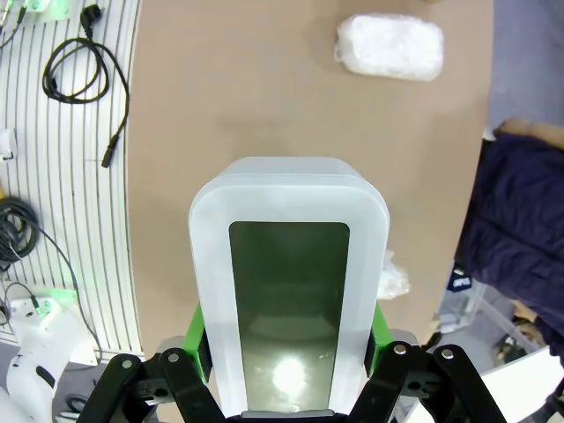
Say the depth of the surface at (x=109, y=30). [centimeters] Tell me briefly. The z-distance from the camera to the surface at (x=109, y=30) is 46.2 cm.
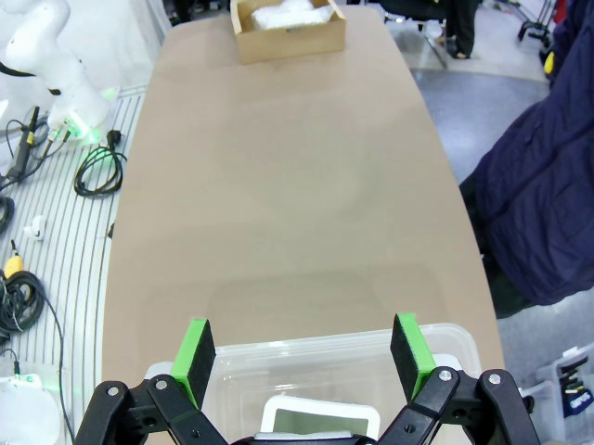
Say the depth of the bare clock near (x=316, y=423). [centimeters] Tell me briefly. The z-distance from the camera to the bare clock near (x=316, y=423) is 34.8 cm.
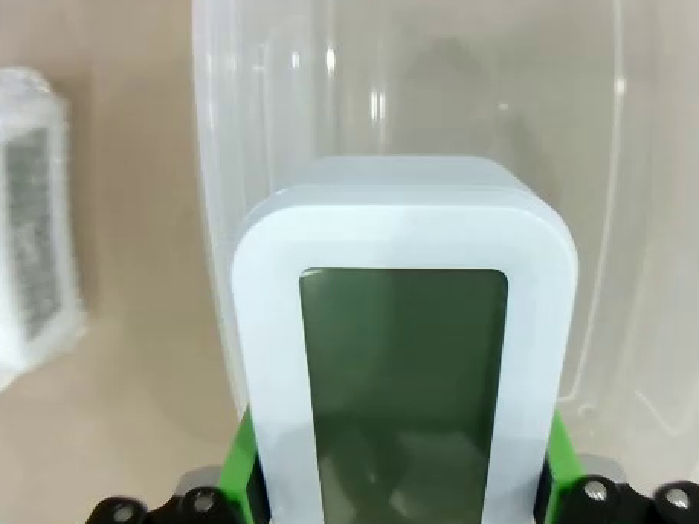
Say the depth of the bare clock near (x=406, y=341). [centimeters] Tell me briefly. The z-distance from the camera to the bare clock near (x=406, y=341) is 9.9 cm.
